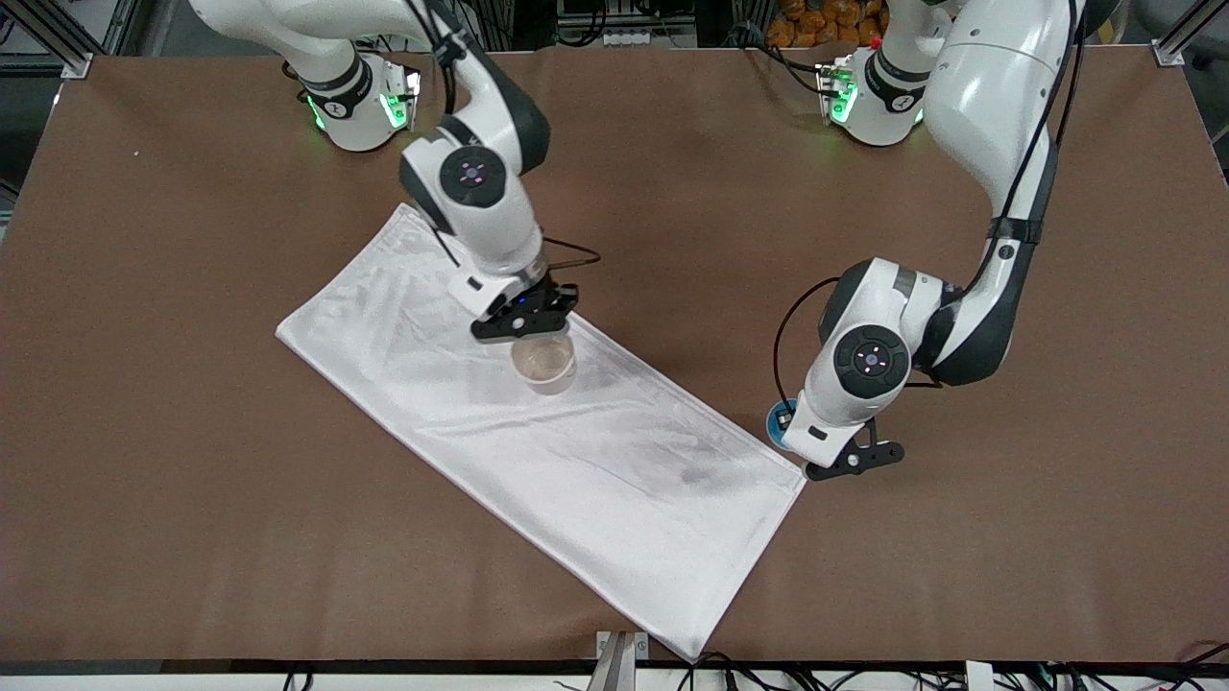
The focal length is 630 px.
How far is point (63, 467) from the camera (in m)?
1.067
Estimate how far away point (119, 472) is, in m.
1.068
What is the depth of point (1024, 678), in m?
0.933
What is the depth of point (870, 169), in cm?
123.5
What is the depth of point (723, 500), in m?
1.026
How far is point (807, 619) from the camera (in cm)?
96.4
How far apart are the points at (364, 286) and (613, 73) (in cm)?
66.4
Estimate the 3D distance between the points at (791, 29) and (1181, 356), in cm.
154.7
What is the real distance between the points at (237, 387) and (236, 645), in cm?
42.0
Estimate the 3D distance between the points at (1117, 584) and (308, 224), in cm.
151.1
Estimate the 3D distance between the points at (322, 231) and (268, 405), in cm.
34.4
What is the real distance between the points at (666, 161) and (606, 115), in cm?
16.6
